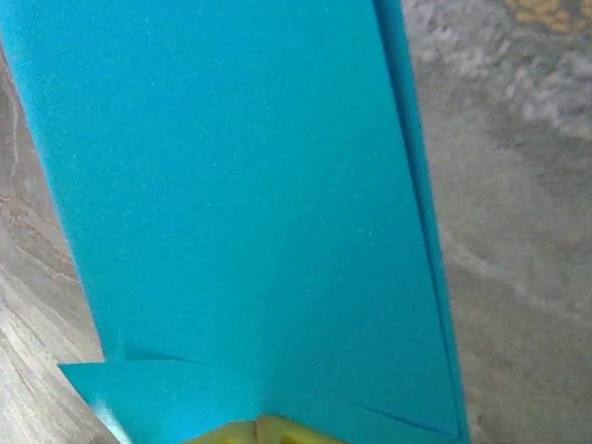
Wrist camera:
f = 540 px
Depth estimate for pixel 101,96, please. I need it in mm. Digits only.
104

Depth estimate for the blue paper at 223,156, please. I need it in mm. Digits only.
84

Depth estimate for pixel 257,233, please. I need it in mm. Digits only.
83

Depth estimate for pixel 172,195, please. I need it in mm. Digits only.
97

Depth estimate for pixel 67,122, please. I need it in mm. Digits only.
116

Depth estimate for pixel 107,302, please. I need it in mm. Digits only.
129

